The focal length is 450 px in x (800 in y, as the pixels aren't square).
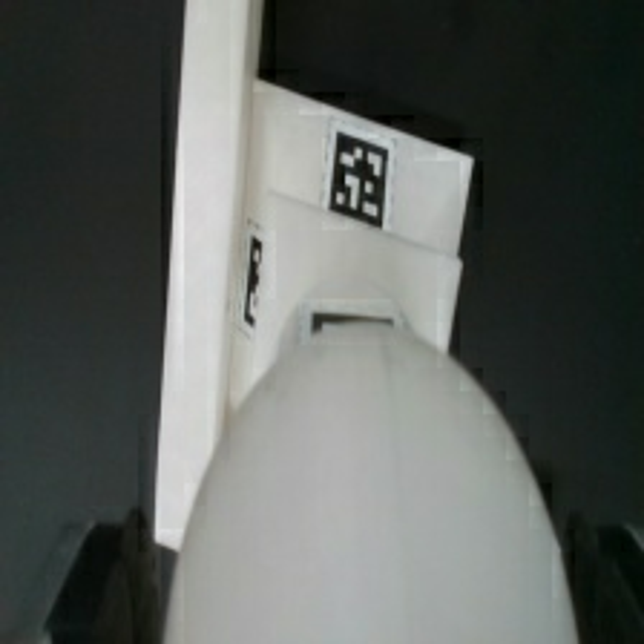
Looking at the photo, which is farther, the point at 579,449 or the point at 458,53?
the point at 579,449

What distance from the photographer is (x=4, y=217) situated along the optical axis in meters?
0.19

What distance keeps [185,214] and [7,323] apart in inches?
3.96

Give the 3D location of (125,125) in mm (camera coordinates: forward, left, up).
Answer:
(184, 81, 43)

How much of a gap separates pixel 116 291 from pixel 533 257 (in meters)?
0.17

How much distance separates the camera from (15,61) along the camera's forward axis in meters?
0.18

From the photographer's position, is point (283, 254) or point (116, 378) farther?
point (116, 378)

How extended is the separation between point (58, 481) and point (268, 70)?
0.14 m

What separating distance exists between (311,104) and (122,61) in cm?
7.7

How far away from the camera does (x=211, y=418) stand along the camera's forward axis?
170 mm

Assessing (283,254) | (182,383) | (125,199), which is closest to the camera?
(283,254)

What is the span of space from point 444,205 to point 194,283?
9.4 cm

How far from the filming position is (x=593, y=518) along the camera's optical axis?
0.674ft

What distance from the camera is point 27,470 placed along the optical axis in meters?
0.21

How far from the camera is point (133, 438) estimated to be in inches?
7.99

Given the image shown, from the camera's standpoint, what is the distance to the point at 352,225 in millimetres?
125

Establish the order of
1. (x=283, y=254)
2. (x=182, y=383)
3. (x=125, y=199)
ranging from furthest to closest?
1. (x=125, y=199)
2. (x=182, y=383)
3. (x=283, y=254)

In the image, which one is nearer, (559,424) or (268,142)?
(268,142)

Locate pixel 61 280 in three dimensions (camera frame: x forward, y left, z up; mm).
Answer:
(193, 112, 9)

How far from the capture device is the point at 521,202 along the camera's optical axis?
0.19 m

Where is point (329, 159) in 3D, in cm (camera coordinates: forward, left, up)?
(16.7, -0.1, 3.3)

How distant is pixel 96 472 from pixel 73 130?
0.278 feet

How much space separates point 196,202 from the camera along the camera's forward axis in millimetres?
155
